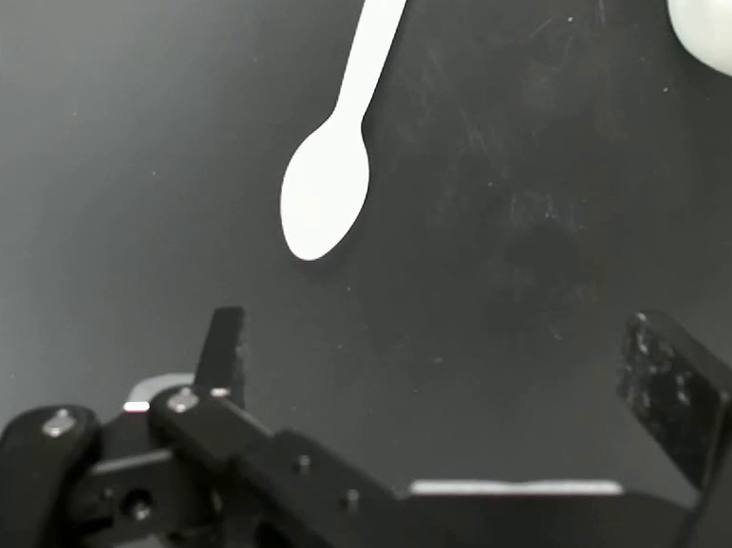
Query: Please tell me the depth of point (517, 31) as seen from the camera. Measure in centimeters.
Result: I'd estimate 26.0 centimeters.
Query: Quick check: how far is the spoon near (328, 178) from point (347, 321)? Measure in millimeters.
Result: Roughly 69 millimeters.
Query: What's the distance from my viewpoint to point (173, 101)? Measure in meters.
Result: Depth: 0.255 meters.
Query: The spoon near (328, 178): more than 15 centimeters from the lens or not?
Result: Yes.
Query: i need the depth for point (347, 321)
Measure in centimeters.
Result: Roughly 30.3 centimeters from the viewpoint.
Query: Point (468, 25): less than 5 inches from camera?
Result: No.
